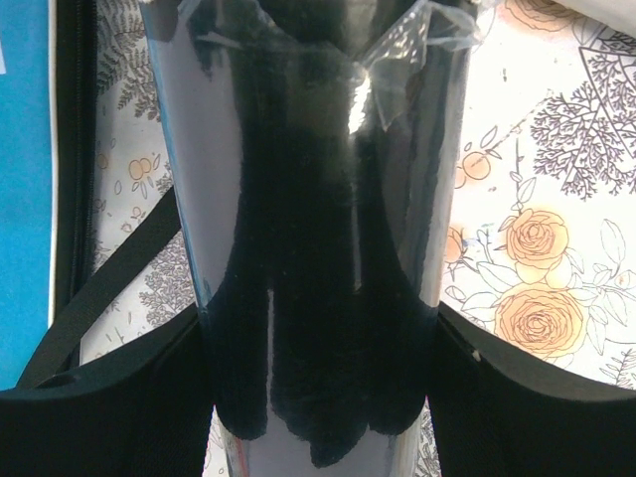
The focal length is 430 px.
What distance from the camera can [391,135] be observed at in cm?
7.7

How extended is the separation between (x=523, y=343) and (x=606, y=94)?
11.5cm

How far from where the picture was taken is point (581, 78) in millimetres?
169

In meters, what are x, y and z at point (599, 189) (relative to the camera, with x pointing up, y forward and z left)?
(0.021, 0.176, -0.119)

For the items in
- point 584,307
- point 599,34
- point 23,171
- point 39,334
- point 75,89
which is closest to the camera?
point 599,34

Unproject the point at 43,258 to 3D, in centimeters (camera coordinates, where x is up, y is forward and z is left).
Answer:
(-1.2, 25.7, 16.3)

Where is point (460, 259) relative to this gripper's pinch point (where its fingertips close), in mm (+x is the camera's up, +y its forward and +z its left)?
(10, 53, -66)

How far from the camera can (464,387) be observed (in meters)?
0.090

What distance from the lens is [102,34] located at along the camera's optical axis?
0.762ft

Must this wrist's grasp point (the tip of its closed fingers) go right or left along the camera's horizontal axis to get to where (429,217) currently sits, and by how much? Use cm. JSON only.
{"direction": "right", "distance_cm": 2.2}

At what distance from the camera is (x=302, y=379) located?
0.093 m

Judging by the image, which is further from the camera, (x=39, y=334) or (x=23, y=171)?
(x=39, y=334)

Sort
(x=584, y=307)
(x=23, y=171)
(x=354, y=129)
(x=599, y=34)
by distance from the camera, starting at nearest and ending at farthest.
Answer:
1. (x=354, y=129)
2. (x=599, y=34)
3. (x=584, y=307)
4. (x=23, y=171)

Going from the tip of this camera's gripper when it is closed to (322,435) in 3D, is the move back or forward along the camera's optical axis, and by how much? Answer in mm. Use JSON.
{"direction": "back", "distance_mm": 52}

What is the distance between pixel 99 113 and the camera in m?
0.246

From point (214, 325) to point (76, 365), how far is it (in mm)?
243

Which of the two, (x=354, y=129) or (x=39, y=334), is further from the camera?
(x=39, y=334)

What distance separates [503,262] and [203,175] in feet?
0.519

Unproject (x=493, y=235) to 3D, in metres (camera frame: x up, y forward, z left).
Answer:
(0.002, 0.195, -0.081)

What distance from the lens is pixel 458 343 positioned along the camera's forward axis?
0.097 meters

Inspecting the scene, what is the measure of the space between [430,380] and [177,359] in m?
0.067

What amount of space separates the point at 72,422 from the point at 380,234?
58 millimetres

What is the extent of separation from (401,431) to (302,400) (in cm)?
3.2

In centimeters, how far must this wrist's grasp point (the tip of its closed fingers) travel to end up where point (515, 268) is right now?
10.1

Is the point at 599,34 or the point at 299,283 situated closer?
the point at 299,283

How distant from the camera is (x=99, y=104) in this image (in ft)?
0.803

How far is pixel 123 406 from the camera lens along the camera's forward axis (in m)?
0.070
